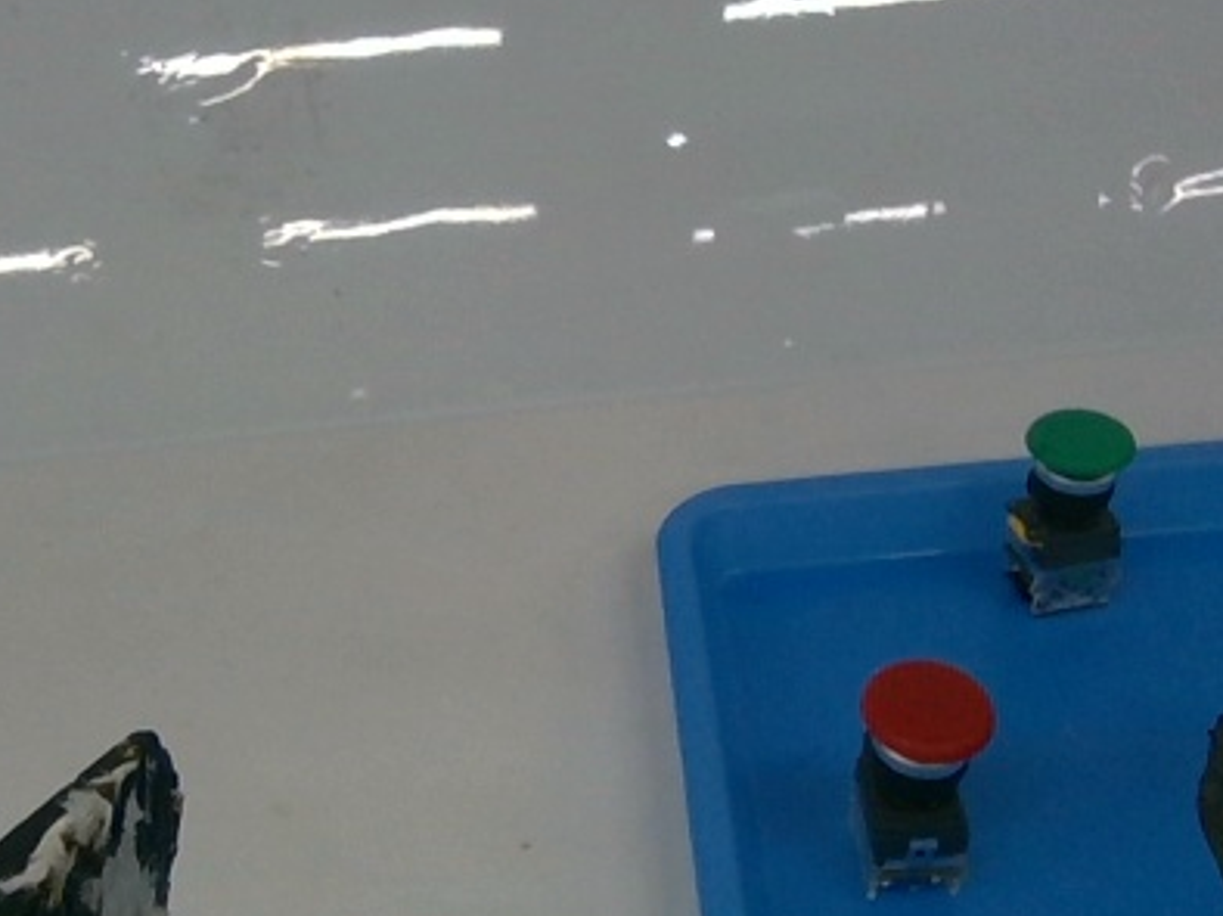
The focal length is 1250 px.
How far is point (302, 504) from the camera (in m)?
0.607
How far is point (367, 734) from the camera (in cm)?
48.1
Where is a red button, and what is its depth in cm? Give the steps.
Pixel: (923, 709)
Edge pixels: (868, 692), (992, 733)
Size in the image = √((992 - 868)² + (733 - 692)²) = 131 px
Actual size ≈ 3.6 cm
Depth = focal length × actual size / size in the image = 1250 × 3.6 / 131 = 34.4 cm
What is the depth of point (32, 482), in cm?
64.3
